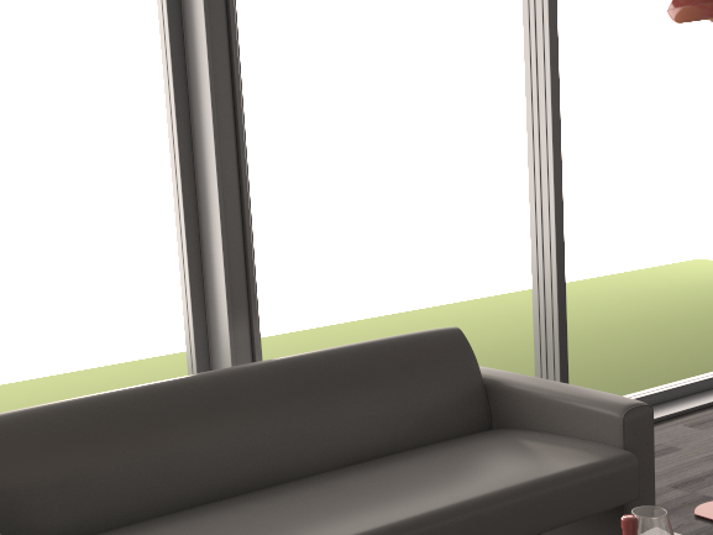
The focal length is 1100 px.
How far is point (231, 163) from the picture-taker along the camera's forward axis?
12.2ft

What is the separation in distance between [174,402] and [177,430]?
88 millimetres

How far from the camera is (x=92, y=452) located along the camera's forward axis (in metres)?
3.00

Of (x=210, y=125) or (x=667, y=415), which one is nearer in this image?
(x=210, y=125)

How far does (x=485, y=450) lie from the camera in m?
3.41

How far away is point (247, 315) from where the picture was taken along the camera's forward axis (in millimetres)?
3797

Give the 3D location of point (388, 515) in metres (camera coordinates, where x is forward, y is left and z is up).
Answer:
(2.84, -0.08, -0.65)

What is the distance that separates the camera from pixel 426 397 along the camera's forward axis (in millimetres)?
3664

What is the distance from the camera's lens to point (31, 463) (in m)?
2.90

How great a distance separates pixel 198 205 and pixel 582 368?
316 centimetres

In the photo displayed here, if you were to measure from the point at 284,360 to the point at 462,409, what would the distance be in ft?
2.22

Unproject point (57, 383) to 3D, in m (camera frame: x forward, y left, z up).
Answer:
(6.64, 1.84, -0.71)

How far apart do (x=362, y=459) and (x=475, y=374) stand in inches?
22.1

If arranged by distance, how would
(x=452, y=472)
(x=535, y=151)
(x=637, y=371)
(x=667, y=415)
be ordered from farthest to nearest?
(x=637, y=371)
(x=667, y=415)
(x=535, y=151)
(x=452, y=472)

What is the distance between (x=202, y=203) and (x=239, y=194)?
140 mm

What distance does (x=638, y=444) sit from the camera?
3368 millimetres

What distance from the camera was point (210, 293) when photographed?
381 centimetres

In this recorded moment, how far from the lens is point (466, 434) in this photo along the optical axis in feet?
12.3

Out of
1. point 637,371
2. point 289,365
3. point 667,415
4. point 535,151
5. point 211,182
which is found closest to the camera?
point 289,365

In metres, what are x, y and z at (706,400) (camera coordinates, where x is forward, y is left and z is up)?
(5.34, -1.69, -0.65)

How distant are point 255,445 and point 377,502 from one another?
1.62 feet

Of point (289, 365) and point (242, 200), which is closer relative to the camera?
point (289, 365)

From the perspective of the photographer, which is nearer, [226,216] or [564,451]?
[564,451]
